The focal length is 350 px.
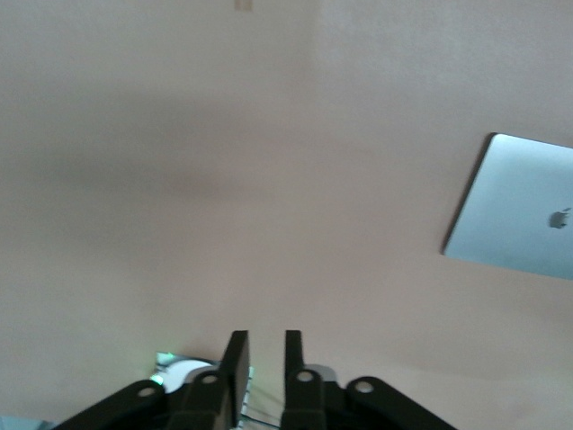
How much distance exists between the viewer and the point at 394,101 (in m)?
0.493

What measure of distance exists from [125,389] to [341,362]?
646 mm

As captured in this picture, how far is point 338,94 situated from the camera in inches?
19.39

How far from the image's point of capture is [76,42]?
478 mm

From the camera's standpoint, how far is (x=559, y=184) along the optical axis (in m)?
0.529

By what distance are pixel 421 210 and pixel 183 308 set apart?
1.500ft

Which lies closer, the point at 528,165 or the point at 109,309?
the point at 528,165

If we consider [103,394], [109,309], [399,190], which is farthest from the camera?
[103,394]

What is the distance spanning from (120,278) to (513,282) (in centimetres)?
69.9

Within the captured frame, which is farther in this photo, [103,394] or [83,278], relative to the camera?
[103,394]

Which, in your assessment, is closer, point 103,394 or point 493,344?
point 493,344

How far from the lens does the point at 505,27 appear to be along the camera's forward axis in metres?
0.452

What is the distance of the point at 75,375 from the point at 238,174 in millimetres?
584

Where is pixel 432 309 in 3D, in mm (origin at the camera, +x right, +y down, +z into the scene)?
(267, 174, 633)

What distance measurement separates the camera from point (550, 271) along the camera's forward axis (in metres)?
0.589

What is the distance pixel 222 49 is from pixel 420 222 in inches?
15.66

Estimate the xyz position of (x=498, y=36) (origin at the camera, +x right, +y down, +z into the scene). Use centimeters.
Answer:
(28.0, -23.5, 45.6)

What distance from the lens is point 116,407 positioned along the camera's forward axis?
0.101 metres

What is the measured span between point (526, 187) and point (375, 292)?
0.293 m

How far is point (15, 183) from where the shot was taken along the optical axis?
563 millimetres

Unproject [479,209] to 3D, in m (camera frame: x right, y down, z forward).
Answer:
(0.307, -0.009, 0.548)

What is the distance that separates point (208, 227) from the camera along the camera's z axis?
58.2 centimetres

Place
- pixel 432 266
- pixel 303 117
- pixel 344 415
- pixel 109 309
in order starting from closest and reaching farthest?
pixel 344 415 → pixel 303 117 → pixel 432 266 → pixel 109 309
